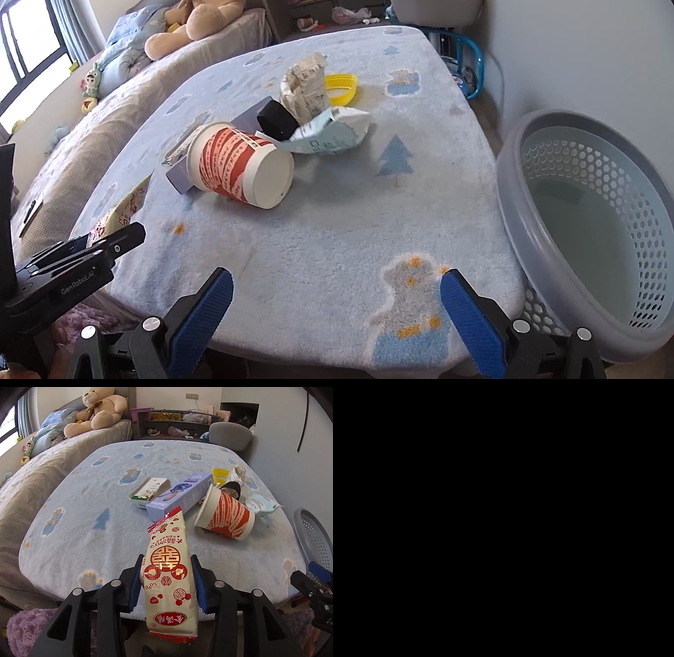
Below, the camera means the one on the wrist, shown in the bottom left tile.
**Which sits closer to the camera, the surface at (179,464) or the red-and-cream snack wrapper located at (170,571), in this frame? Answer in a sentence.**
Pretty sure it's the red-and-cream snack wrapper located at (170,571).

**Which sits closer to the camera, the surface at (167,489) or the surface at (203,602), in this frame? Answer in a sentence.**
Pretty sure it's the surface at (203,602).

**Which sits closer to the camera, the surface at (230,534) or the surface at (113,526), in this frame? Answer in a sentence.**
Pretty sure it's the surface at (230,534).

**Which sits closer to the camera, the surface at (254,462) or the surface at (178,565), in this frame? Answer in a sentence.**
Pretty sure it's the surface at (178,565).

